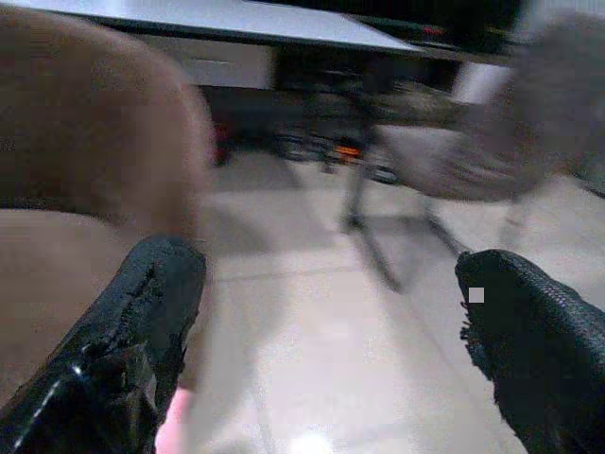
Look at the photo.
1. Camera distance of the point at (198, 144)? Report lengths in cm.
approximately 63.6 centimetres
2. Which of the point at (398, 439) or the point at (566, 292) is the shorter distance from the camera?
the point at (566, 292)
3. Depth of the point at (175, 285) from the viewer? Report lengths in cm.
approximately 8.0 centimetres
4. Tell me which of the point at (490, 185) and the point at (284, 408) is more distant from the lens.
the point at (490, 185)
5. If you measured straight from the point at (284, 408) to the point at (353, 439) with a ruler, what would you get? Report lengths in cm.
approximately 16.7 centimetres
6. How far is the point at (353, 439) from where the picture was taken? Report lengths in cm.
approximately 84.6 centimetres
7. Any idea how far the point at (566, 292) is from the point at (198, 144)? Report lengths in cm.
approximately 62.4 centimetres
